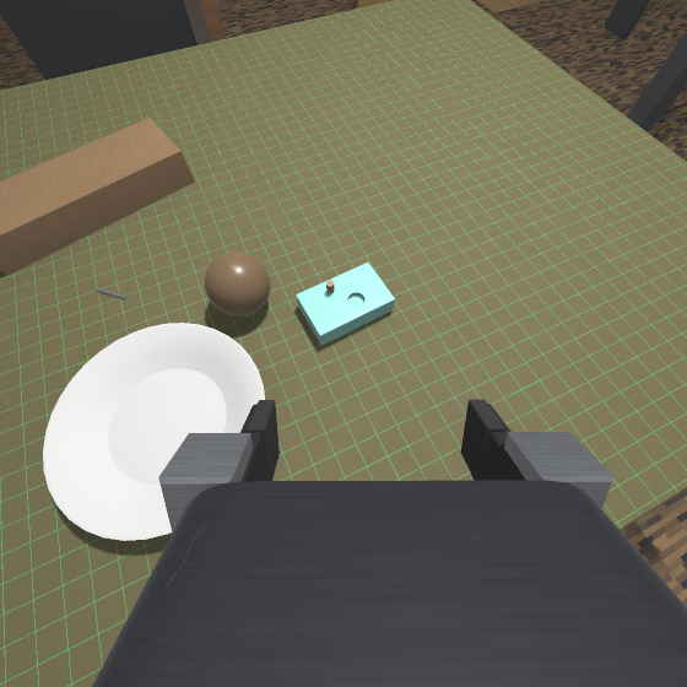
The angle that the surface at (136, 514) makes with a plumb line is 59°.
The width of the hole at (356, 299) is 1.8 cm.
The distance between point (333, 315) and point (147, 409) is 20.4 cm.
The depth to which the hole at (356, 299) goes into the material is 0.6 cm.
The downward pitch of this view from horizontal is 64°.
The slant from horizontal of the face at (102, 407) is 23°.
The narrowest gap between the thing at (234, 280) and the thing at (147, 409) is 2.0 cm.
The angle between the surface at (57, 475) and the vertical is 59°.
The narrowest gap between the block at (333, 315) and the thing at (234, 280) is 2.8 cm.
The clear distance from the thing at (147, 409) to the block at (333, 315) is 6.9 cm.
